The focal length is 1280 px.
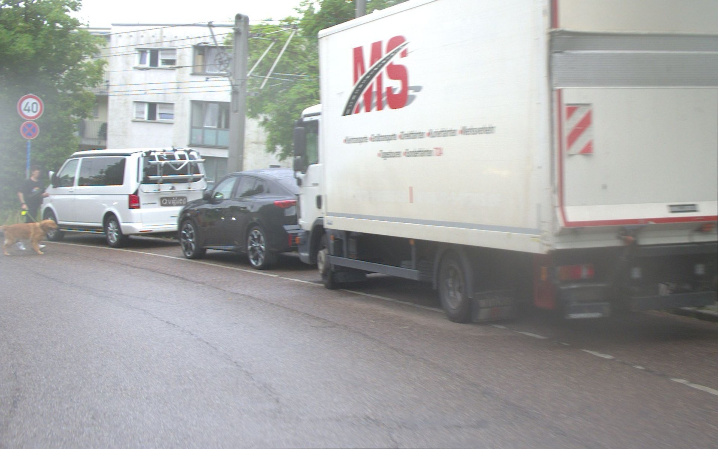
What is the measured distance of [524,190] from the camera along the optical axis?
11427 mm

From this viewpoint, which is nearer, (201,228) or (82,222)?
(201,228)

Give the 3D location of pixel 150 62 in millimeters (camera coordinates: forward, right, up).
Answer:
(66315, -10683, 8099)

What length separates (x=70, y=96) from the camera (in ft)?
104

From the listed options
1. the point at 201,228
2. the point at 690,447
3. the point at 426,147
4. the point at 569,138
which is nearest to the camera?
the point at 690,447

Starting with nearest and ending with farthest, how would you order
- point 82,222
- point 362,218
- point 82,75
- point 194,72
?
point 362,218 → point 82,222 → point 82,75 → point 194,72

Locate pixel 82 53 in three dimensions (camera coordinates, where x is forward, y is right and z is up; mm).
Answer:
(31352, -6721, 4036)

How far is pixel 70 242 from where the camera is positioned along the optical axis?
27.3m

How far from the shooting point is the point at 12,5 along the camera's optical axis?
30689 mm

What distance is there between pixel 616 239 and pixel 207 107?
180 feet

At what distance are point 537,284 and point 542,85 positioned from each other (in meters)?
2.59

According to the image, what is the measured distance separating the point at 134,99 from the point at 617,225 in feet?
190

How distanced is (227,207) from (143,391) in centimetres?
1248

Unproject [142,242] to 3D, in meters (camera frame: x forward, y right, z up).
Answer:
(26.41, -4.42, -0.47)

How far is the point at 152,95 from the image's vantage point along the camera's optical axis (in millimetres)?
65994

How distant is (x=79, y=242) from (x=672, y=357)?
18552 mm

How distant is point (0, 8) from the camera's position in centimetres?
3040

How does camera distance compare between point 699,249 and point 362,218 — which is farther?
point 362,218

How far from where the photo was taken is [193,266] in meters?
21.3

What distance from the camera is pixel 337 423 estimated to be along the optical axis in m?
8.24

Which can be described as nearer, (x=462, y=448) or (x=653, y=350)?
(x=462, y=448)

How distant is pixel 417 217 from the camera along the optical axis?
13.8m

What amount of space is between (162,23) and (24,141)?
118ft
